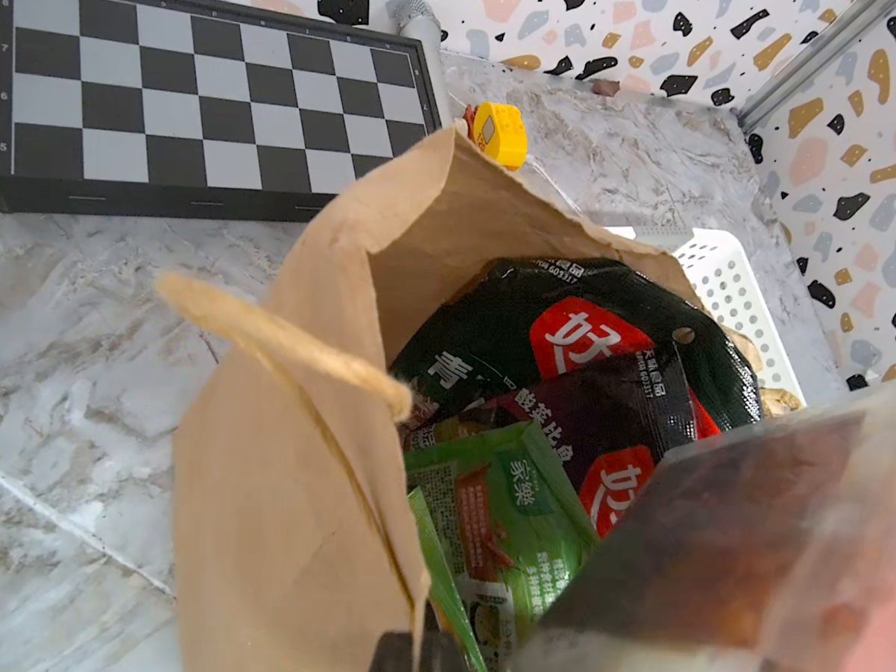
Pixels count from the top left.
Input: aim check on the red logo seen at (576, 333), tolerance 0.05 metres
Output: nope
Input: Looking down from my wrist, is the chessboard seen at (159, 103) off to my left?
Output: yep
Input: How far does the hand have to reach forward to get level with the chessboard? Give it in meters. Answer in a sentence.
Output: Projected onto the approach axis, the distance from the fingertips to the chessboard comes to 0.361 metres.
